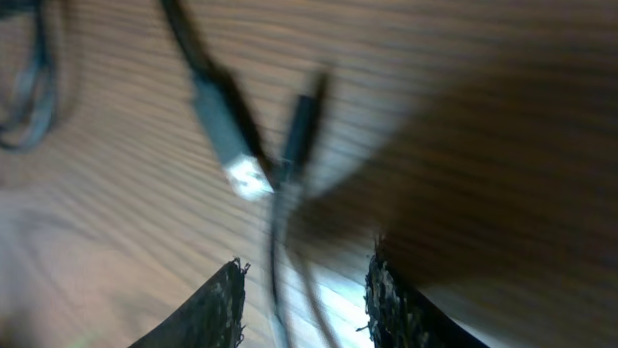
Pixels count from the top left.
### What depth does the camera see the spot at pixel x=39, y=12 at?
14.5 cm

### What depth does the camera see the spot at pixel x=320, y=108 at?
9.2 cm

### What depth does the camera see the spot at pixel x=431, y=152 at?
8.1 cm

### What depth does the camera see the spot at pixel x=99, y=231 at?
16.5 cm

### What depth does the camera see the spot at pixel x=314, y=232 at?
10.3 cm

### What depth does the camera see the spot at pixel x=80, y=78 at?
14.2 cm

